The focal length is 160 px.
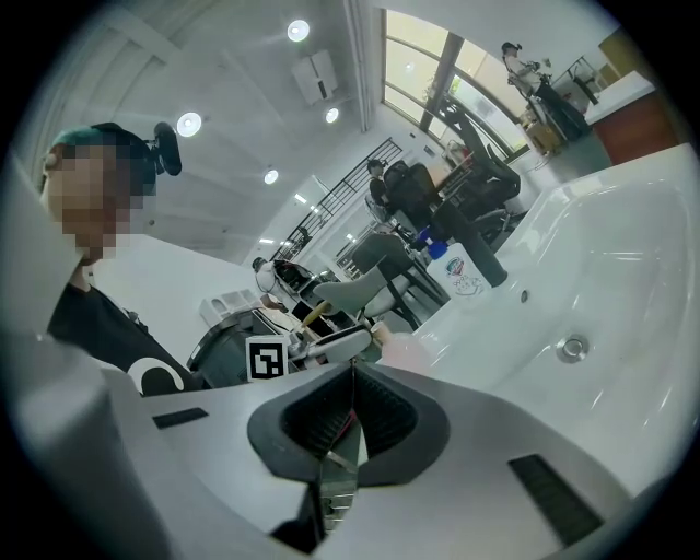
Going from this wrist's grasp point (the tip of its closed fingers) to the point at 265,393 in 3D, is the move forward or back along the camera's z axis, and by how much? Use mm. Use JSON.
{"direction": "back", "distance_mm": 41}

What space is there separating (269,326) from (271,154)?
6.06m

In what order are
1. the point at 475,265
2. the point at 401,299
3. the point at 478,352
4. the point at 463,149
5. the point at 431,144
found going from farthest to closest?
the point at 431,144
the point at 463,149
the point at 401,299
the point at 475,265
the point at 478,352

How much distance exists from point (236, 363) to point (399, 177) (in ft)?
6.06

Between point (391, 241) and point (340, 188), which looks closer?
point (391, 241)

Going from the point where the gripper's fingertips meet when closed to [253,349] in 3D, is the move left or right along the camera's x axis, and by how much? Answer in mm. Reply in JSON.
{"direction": "left", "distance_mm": 139}

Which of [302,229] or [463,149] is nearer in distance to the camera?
[463,149]

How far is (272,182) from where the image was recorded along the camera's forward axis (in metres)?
4.69

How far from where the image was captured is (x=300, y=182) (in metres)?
5.76

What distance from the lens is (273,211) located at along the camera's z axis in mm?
6035

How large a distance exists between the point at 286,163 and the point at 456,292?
6.83m

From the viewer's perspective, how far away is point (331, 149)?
5.44 metres

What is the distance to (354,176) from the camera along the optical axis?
564.1cm

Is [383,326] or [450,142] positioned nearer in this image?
[383,326]

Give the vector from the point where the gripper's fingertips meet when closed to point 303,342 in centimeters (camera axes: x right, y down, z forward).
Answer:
(-8.1, 5.7, 16.3)

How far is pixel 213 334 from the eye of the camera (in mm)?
784

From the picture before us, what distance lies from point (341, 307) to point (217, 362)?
88.1 centimetres

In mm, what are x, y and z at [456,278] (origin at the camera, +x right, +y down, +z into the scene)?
(169, -2, 248)

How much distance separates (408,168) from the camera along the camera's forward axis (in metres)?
1.27

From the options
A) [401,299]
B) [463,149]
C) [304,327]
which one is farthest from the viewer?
[463,149]

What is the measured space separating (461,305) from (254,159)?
6.61m

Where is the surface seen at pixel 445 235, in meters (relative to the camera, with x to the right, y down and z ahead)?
(0.153, -0.074, 0.252)

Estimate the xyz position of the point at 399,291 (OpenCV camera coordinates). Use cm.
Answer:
(25.4, 6.6, 89.9)

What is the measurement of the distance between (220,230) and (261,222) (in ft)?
5.47

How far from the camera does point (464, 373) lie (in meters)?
0.18

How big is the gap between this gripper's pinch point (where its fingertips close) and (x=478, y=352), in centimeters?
21.3

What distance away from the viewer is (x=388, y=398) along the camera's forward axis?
72mm
